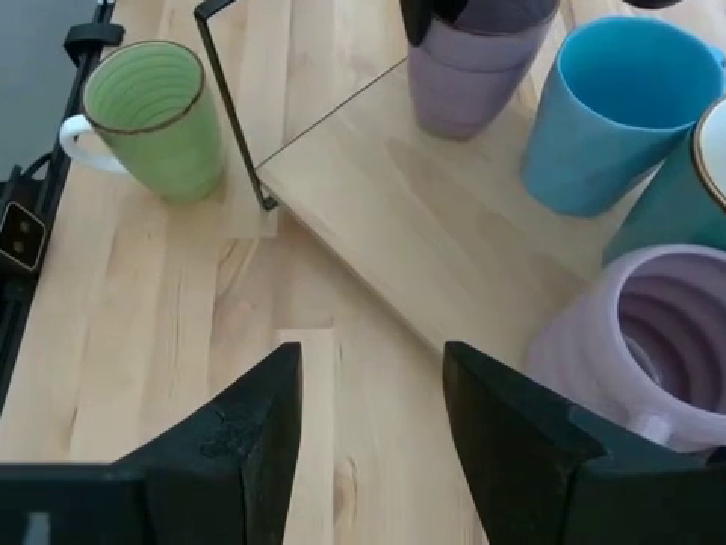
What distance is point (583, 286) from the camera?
0.33m

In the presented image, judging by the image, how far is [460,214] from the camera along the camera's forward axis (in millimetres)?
355

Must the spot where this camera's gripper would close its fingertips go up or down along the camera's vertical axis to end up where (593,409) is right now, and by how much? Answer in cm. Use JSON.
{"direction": "down", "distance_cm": 4.3}

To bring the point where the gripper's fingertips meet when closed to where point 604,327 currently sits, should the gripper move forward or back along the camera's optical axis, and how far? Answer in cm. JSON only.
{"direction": "forward", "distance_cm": 10.1}

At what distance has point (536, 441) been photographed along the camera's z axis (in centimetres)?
6.8

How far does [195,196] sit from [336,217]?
13.1cm

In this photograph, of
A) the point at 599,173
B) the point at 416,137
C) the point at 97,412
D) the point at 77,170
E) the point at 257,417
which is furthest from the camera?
the point at 77,170

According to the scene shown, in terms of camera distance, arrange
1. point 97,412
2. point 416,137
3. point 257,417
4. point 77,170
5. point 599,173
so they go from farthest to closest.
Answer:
point 77,170 → point 416,137 → point 97,412 → point 599,173 → point 257,417

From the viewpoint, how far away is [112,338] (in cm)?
35.8

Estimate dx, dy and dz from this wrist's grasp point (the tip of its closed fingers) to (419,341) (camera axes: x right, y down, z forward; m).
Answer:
(0.034, 0.027, 0.219)

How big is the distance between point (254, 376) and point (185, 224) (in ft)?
1.14

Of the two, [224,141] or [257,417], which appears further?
[224,141]

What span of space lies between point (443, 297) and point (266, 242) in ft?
0.50

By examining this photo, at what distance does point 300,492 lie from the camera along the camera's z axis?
315 mm

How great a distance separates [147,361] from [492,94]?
0.31m

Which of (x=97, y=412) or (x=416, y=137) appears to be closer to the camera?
(x=97, y=412)

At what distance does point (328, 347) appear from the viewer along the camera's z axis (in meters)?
0.36

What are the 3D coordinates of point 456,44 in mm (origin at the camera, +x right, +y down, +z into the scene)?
(56, -138, 300)

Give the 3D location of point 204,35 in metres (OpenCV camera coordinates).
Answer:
(-0.085, -0.127, 0.257)

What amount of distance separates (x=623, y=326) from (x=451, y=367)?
0.23 meters

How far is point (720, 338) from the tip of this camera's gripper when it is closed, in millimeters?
217

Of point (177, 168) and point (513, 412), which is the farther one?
point (177, 168)

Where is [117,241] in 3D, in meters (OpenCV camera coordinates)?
(-0.205, -0.026, 0.394)

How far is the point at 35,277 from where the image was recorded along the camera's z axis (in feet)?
1.24

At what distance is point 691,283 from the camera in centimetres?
24.0

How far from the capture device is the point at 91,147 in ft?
1.22

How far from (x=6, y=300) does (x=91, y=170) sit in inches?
5.22
